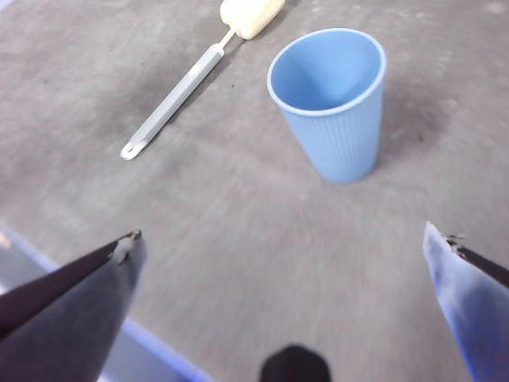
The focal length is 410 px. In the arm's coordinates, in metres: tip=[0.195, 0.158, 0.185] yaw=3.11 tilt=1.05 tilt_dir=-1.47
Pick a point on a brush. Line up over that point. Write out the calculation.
Brush: at (204, 57)
Spot straight below the gripper: (344, 365)
Gap right in the picture ≈ -0.132 m
Gap up in the picture ≈ 0.322 m
Picture right, in the arm's axes = (cos(yaw), sin(yaw)) = (cos(3.11), sin(3.11)) = (-1.000, 0.032)
Picture up, in the arm's axes = (-sin(yaw), cos(yaw)) = (-0.032, -1.000)
Move = gap right * picture right + gap up * picture up = -0.132 * (-1.000, 0.032) + 0.322 * (-0.032, -1.000) = (0.122, -0.326) m
Goal = tip + move = (0.195, 0.158) + (0.122, -0.326) = (0.317, -0.168) m
Distance to move = sqrt(0.122^2 + (-0.326)^2) = 0.348 m
Already lined up (within 0.02 m)? 0.348 >= 0.02, so no
